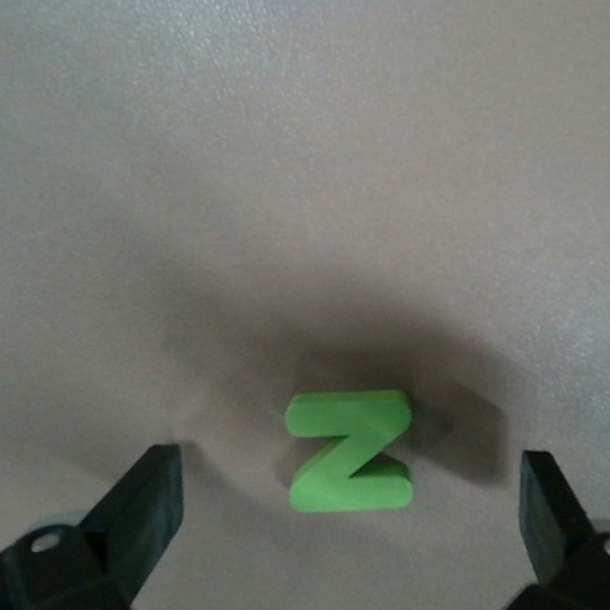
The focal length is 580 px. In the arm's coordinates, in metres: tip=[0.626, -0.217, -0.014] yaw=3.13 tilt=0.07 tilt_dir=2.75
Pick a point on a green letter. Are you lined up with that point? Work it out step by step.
Green letter: at (342, 479)
Spot straight below the gripper: (352, 477)
Error right in the picture ≈ -0.002 m
Error up in the picture ≈ 0.008 m
Picture right, in the arm's axes = (cos(yaw), sin(yaw)) = (cos(3.13), sin(3.13)) = (-1.000, 0.012)
Picture up, in the arm's axes = (-sin(yaw), cos(yaw)) = (-0.012, -1.000)
Move = error right × picture right + error up × picture up = -0.002 × (-1.000, 0.012) + 0.008 × (-0.012, -1.000) = (0.002, -0.008) m
Goal = tip + move = (0.626, -0.217) + (0.002, -0.008) = (0.628, -0.225) m
Distance to move = √(0.002² + (-0.008)²) = 0.008 m
Lined up (within 0.02 m)? 0.008 < 0.02, so yes
